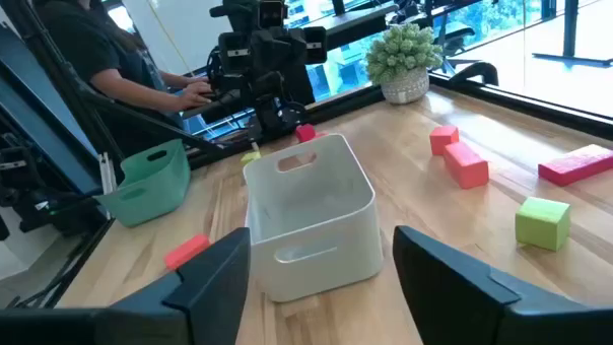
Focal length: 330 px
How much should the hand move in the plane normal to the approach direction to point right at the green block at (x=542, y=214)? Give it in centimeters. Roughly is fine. Move 19 cm to the right and 6 cm down.
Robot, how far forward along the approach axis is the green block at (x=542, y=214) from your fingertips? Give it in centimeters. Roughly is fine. Approximately 15 cm.
